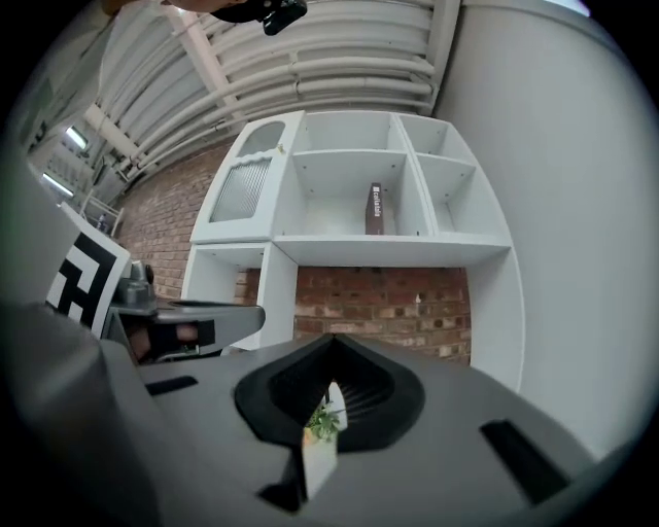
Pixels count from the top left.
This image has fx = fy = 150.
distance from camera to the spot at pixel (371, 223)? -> Looks like 50.5 centimeters.
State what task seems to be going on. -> Placing or arranging items on a shelf
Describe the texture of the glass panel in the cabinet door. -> Vertical ribbed or fluted lines
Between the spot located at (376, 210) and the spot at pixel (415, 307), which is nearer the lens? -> The spot located at (376, 210) is in front.
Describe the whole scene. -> A gripper faces a white shelving unit with open compartments and a door at the upper left, standing in front of a brick wall. A narrow dark reddish-brown item with light lettering stands in the middle compartment, and something with a bit of green and white shows between the gripper's jaws. White pipes run across the ceiling, and a plain pale wall is on the right.
